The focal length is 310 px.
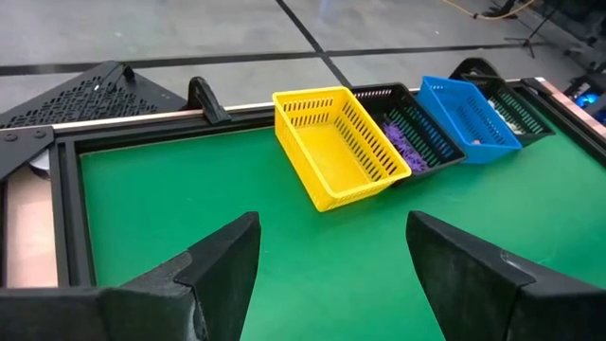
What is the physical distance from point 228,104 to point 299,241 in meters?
1.312

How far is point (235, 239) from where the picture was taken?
8.1 cm

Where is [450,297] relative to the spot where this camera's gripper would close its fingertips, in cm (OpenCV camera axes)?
(2.8, 1.4, -2.9)

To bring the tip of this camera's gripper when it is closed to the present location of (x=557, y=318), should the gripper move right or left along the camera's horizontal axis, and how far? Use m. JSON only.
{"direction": "right", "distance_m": 0.031}

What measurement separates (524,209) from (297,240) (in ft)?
1.181

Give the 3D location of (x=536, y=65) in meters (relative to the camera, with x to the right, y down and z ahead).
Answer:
(2.326, -1.077, 3.050)

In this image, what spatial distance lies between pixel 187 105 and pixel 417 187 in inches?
12.47

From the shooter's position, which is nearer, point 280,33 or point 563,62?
point 280,33

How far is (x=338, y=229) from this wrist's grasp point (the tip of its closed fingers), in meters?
0.228

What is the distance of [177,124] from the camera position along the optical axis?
0.329 m

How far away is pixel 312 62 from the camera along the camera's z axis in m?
1.955

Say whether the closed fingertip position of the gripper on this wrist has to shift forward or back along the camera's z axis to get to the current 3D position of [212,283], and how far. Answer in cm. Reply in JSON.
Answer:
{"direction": "back", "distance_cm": 4.4}

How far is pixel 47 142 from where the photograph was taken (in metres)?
0.272

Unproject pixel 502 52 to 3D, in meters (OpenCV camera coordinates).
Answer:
(1.954, -1.193, 3.008)

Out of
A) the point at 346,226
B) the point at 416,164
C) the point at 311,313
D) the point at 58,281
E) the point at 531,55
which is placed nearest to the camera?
the point at 58,281

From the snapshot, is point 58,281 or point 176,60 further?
point 176,60

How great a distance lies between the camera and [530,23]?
3.614 m

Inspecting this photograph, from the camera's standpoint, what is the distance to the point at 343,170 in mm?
379

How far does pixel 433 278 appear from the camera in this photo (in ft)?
0.289

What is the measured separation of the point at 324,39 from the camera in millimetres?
2183

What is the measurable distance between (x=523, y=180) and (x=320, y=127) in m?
0.354

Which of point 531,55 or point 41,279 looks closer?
point 41,279

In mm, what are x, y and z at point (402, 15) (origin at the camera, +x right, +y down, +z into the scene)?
(944, -1520, 2943)

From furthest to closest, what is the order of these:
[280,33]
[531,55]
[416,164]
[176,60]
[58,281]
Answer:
1. [531,55]
2. [280,33]
3. [176,60]
4. [416,164]
5. [58,281]

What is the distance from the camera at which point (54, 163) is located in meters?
0.268

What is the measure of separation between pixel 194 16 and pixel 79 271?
80.74 inches

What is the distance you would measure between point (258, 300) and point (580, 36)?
14.679 feet
